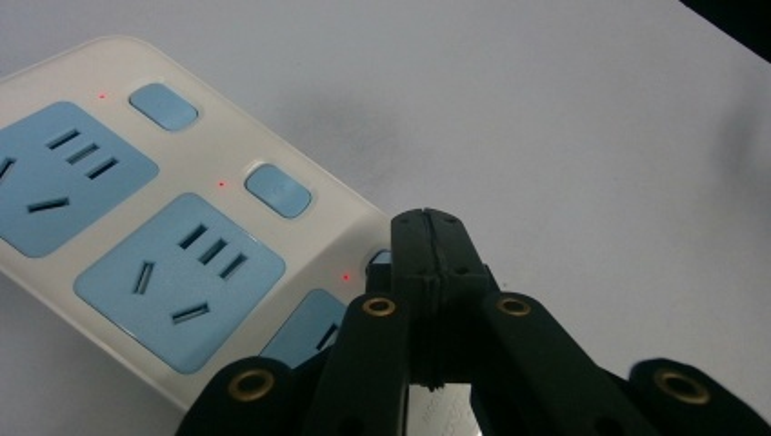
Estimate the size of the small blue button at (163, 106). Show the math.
Real span ≈ 1.8 cm
Edge pixels: (140, 89), (188, 124)
Span in the image = √((188 − 140)² + (124 − 89)²) = 59 px
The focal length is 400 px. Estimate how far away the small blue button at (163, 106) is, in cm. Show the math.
Distance from the camera = focal length × real span ÷ span in the image = 400 × 1.8 ÷ 59 = 12.2 cm
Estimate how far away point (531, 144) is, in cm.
20.4
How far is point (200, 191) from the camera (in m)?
0.106
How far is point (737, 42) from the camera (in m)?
0.367
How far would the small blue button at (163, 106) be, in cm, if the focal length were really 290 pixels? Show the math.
Distance from the camera = focal length × real span ÷ span in the image = 290 × 1.8 ÷ 59 = 8.8 cm
